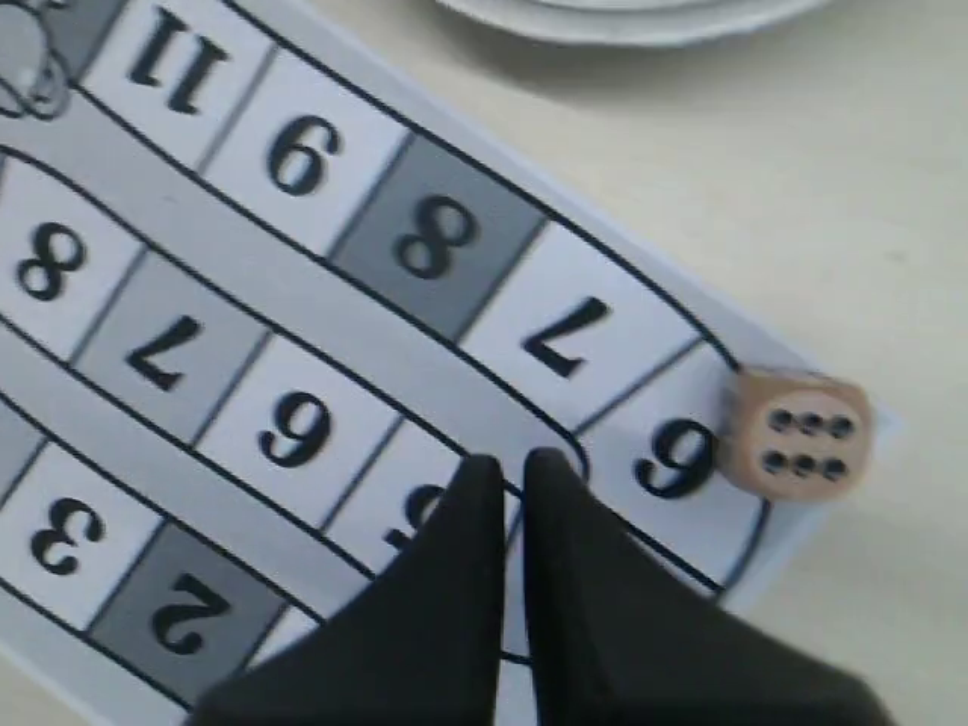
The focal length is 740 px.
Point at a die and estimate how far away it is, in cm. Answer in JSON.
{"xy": [794, 433], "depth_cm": 17.1}
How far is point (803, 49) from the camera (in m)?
0.193
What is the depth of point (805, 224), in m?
0.196
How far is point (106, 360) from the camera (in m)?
0.224
